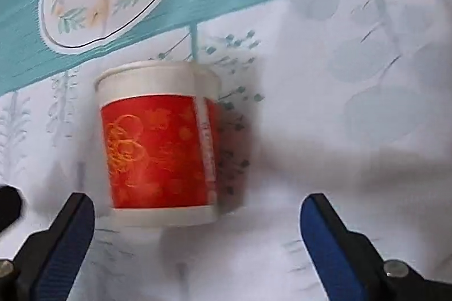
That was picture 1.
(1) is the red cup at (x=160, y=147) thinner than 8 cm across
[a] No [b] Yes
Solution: b
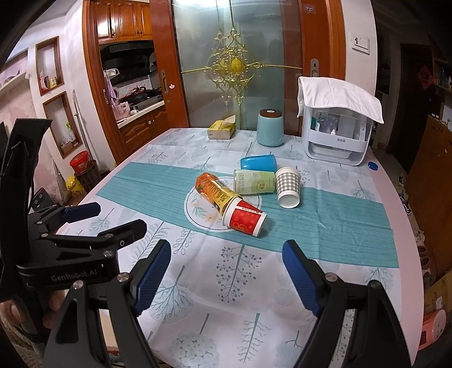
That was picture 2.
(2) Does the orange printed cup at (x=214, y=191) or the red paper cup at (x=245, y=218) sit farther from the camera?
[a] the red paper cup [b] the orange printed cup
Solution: b
